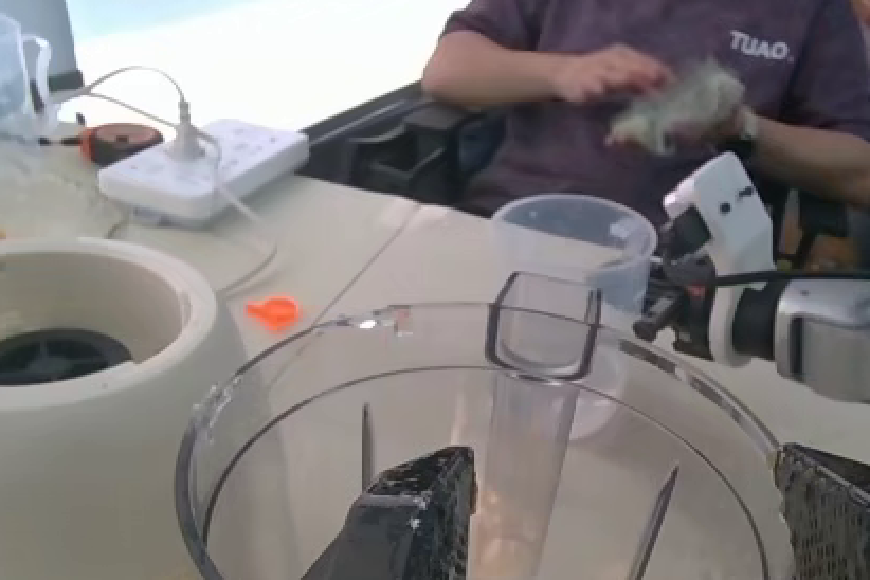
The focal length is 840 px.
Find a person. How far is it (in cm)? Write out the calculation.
Location: (657, 47)
Edge pixels: (421, 81), (862, 45)
Apparent span = sqrt((862 - 421)^2 + (81 - 45)^2) = 442 px
Actual span ≈ 55.9 cm
Distance = focal length * actual span / apparent span = 840 * 55.9 / 442 = 106.2 cm
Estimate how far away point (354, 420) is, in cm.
23.2
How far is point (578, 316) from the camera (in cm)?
23.4
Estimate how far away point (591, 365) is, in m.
0.235
